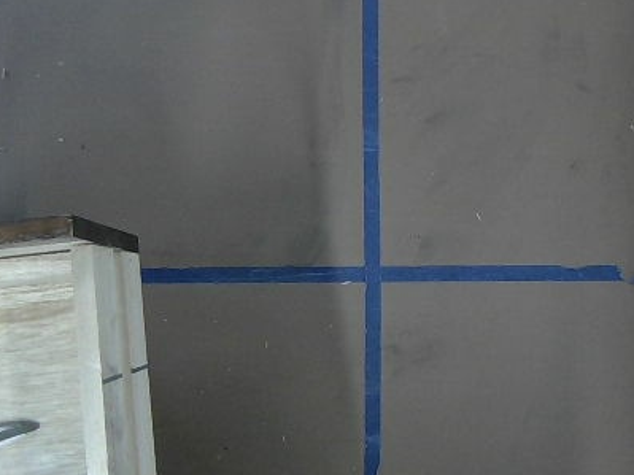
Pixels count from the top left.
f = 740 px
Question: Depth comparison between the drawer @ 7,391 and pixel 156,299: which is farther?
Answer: Looks like pixel 156,299.

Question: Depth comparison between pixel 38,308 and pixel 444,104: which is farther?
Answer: Looks like pixel 444,104.

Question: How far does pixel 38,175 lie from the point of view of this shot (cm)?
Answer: 46.7 centimetres, roughly.

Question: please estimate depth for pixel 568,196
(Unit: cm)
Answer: Close to 44.3 centimetres.

